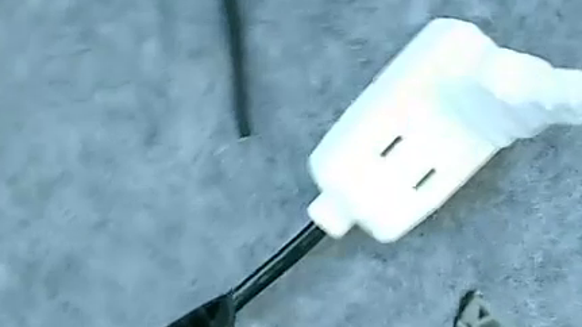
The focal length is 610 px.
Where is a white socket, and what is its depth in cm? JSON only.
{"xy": [407, 149], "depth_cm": 14.1}
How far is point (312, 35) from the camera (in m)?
0.147
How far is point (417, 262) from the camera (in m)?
0.176
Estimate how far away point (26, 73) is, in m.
0.150
